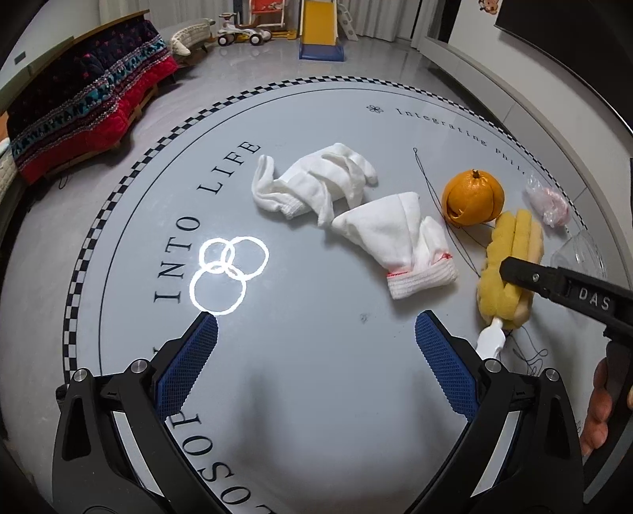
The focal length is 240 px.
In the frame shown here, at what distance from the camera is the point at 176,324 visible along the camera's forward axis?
0.480 ft

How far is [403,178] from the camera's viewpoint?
0.234m

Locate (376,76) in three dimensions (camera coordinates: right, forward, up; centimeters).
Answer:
(42.0, 140.9, 127.7)

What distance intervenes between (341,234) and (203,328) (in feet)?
0.391

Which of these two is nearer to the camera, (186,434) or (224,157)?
(186,434)

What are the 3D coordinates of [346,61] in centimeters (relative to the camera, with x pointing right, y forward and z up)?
(23.4, 154.9, 155.7)

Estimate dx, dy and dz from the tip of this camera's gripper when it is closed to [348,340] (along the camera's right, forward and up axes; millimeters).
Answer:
(21, 24, -24)

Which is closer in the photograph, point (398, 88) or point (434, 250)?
point (434, 250)

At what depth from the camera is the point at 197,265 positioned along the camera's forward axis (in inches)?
6.68

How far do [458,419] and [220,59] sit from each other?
2.436 metres

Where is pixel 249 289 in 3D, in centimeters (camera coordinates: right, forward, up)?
(-4.8, 16.5, -2.6)

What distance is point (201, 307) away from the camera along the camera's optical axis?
0.155 m

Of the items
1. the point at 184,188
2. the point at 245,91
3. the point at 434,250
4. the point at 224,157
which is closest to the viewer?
the point at 434,250

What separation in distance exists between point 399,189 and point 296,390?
0.645ft

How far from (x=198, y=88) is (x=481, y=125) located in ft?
5.181

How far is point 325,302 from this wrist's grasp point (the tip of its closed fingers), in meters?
0.036

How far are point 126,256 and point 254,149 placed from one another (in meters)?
0.167

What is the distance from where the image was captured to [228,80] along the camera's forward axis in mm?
1226

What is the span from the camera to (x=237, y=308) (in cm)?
15.8

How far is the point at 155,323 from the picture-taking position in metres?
0.144

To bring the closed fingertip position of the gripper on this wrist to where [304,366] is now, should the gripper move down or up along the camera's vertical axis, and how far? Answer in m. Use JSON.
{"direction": "down", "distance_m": 0.038}

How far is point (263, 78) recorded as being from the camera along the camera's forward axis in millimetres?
1242

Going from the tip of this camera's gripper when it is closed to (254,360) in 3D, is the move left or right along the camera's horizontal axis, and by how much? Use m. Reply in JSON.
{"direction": "left", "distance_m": 0.041}

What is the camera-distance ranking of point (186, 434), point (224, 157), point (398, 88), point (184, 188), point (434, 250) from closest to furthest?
point (186, 434), point (434, 250), point (184, 188), point (224, 157), point (398, 88)

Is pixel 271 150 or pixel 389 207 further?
pixel 271 150

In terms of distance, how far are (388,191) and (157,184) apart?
23.3 centimetres

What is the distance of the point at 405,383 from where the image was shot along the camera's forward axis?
0.463 ft
